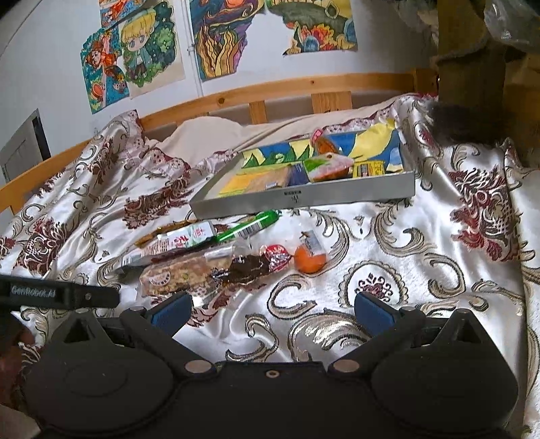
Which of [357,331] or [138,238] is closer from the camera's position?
[357,331]

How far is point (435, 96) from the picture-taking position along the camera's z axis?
43.8 centimetres

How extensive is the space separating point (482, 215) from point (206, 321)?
13.36 inches

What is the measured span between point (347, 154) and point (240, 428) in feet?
1.663

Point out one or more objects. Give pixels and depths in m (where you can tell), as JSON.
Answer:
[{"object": "dark sweet", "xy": [248, 267], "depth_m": 0.259}, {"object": "wooden bed rail", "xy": [304, 89], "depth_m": 0.653}, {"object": "green stick pack", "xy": [250, 227], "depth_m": 0.316}, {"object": "shallow grey tray", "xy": [304, 199], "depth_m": 0.342}, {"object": "wooden post", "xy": [473, 68]}, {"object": "pink-and-white packet", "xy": [176, 245], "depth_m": 0.324}]

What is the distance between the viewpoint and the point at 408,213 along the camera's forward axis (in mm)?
299

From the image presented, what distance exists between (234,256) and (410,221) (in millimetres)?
218

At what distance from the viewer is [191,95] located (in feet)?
2.484

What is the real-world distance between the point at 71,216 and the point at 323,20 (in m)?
0.871

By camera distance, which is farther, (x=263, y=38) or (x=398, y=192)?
(x=263, y=38)

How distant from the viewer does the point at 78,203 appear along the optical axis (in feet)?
1.401

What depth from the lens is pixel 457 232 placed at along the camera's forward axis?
0.740 feet

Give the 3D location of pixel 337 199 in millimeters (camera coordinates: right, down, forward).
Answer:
(86, -45, 329)

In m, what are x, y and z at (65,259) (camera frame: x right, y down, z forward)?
(-0.370, 0.047, 0.335)

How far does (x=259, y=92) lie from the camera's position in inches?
26.61

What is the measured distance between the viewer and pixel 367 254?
0.254 meters

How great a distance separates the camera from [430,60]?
0.525 m
